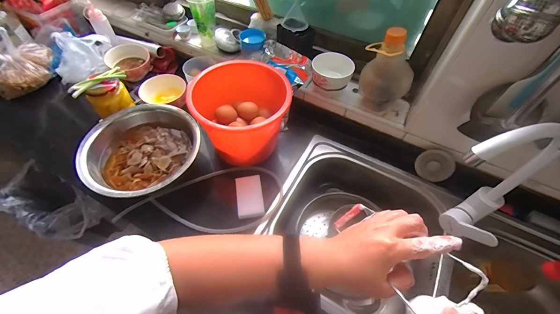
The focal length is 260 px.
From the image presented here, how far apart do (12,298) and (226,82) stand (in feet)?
1.816

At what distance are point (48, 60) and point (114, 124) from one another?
0.519 m

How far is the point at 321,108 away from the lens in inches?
31.39

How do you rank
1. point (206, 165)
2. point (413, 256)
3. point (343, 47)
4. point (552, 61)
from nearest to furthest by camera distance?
point (413, 256)
point (552, 61)
point (206, 165)
point (343, 47)

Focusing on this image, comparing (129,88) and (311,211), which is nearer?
(311,211)

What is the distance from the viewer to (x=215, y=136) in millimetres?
625

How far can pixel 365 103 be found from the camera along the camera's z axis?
0.695 meters

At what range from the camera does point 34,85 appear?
870mm

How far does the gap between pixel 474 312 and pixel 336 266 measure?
130mm

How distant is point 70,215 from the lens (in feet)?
2.470

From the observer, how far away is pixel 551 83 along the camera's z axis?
38.9 cm

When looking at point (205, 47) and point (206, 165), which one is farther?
point (205, 47)

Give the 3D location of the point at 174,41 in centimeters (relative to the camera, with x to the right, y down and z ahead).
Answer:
(-35.6, -38.9, 88.5)

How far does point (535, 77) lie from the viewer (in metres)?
0.426

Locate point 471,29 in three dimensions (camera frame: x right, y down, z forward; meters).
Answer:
(0.326, -0.218, 0.447)

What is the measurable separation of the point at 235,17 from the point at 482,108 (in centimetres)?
76.5

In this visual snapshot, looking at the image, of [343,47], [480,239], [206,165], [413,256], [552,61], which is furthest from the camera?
[343,47]

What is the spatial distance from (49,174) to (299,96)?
2.774 ft

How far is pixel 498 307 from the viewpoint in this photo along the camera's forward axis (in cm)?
68.6

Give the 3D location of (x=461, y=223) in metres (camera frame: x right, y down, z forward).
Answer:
(0.373, 0.137, 0.539)

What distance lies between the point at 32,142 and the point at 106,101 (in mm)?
303

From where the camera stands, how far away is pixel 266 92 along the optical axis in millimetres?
707
